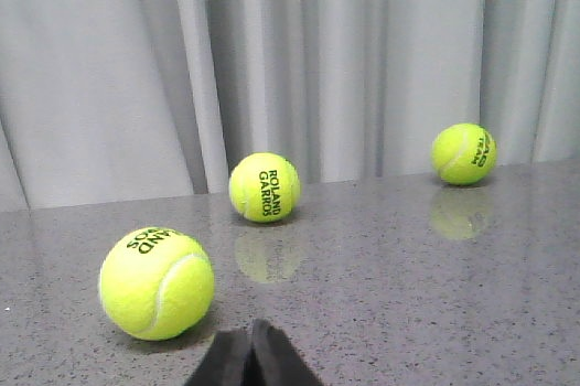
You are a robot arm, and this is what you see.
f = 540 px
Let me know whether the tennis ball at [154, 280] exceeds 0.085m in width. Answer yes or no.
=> No
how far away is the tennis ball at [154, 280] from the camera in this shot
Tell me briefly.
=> 0.302m or so.
